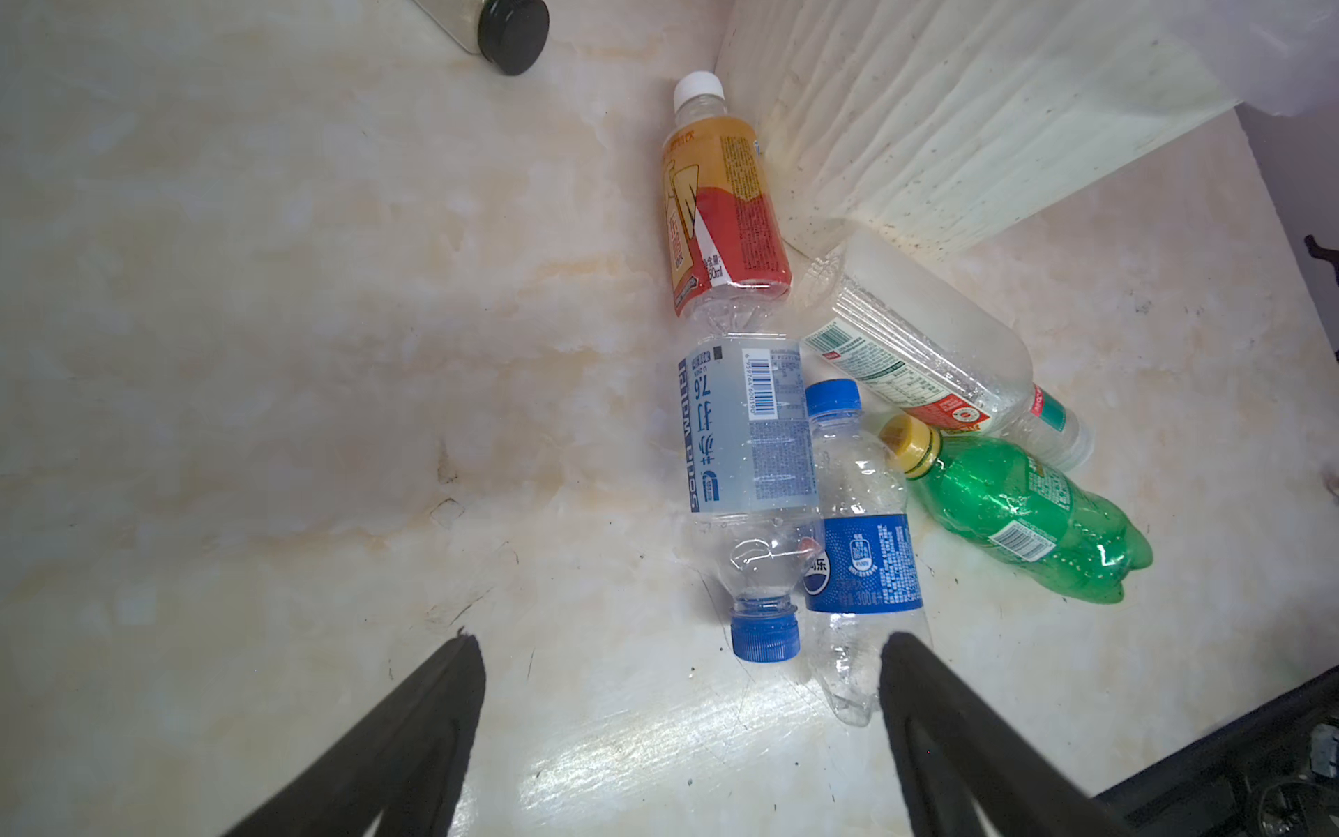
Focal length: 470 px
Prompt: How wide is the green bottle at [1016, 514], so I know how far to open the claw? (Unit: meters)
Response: 0.051 meters

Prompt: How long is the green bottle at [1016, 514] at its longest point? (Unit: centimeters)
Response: 14.9 centimeters

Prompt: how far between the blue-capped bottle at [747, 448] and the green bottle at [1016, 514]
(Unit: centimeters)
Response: 15.5 centimeters

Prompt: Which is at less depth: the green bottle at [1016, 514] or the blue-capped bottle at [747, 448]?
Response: The blue-capped bottle

